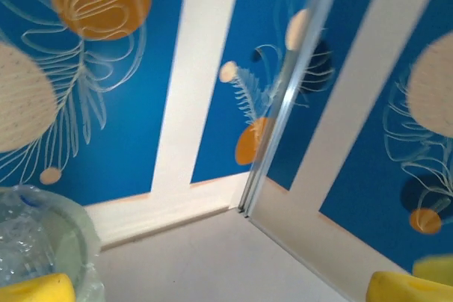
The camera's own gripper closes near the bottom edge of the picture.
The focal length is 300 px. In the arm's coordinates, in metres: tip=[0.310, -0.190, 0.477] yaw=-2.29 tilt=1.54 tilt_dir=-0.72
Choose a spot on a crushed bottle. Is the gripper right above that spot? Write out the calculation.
Crushed bottle: at (8, 242)
Going straight down, the gripper lands: below the picture
Error right in the picture ≈ -0.174 m
Error up in the picture ≈ 0.158 m
Picture right, in the arm's axes = (cos(yaw), sin(yaw)) = (cos(-2.29), sin(-2.29)) = (-0.659, -0.752)
Picture up, in the arm's axes = (-sin(yaw), cos(yaw)) = (0.752, -0.659)
Move = error right * picture right + error up * picture up = -0.174 * (-0.659, -0.752) + 0.158 * (0.752, -0.659) = (0.233, 0.027) m
New position = tip + move = (0.310, -0.190) + (0.233, 0.027) = (0.543, -0.163) m
Length of the move = sqrt(0.233^2 + 0.027^2) = 0.235 m
Lined up (within 0.02 m)? 0.235 >= 0.02, so no
